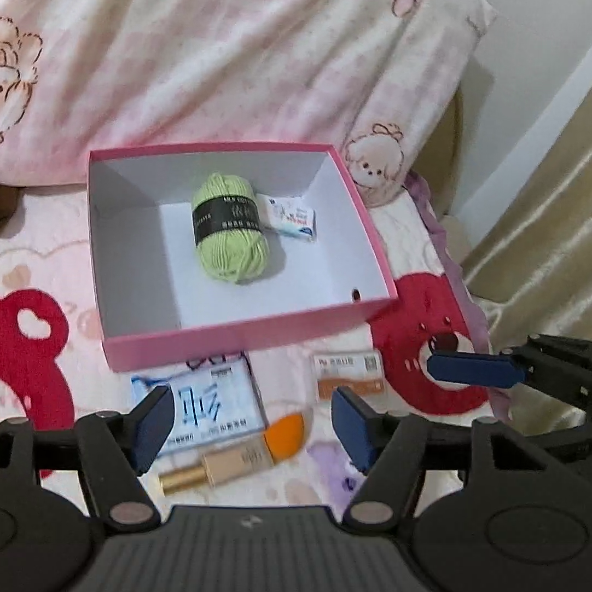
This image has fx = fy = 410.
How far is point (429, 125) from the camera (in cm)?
47.3
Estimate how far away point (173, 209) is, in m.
0.483
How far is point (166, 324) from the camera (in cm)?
42.6
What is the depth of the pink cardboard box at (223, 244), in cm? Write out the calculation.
True size ≈ 30.6 cm
Edges: (93, 263), (372, 223)
Apparent size = √((372 - 93)² + (263 - 223)²) = 282 px
Depth = focal length · true size / apparent size = 410 · 30.6 / 282 = 44.5 cm
